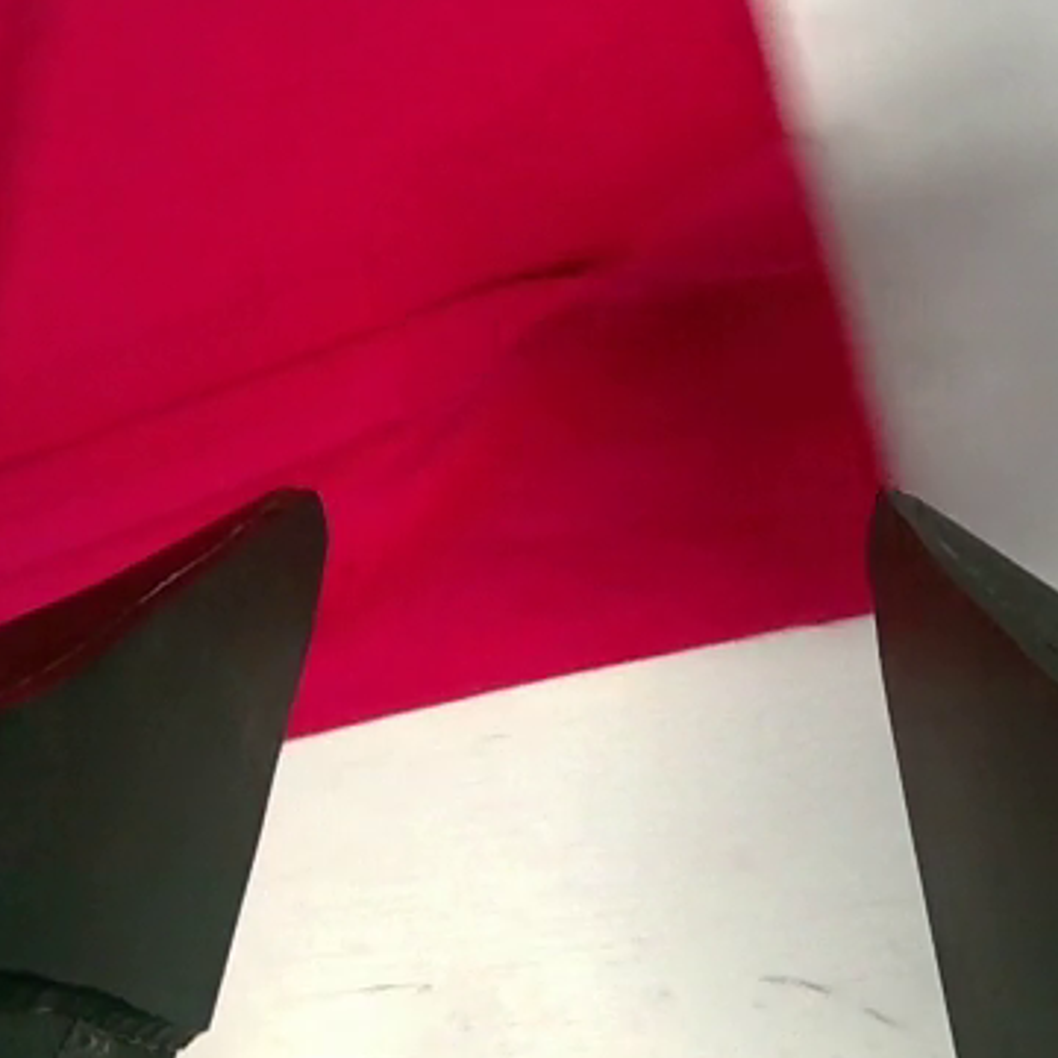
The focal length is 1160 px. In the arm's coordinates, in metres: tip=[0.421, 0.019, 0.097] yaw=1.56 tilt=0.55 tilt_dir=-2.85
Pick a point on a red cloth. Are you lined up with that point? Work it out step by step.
Red cloth: pixel (239, 95)
Going straight down, the gripper lands at: (689, 327)
Error right in the picture ≈ -0.088 m
Error up in the picture ≈ 0.042 m
Picture right, in the arm's axes = (cos(yaw), sin(yaw)) = (cos(1.56), sin(1.56)) = (0.011, 1.000)
Picture up, in the arm's axes = (-sin(yaw), cos(yaw)) = (-1.000, 0.011)
Move = error right · picture right + error up · picture up = -0.088 · (0.011, 1.000) + 0.042 · (-1.000, 0.011) = (-0.043, -0.088) m
Target = tip + move = (0.421, 0.019) + (-0.043, -0.088) = (0.378, -0.069) m
Length of the move = √((-0.043)² + (-0.088)²) = 0.098 m
Lined up (within 0.02 m)? 0.098 ≥ 0.02, so no
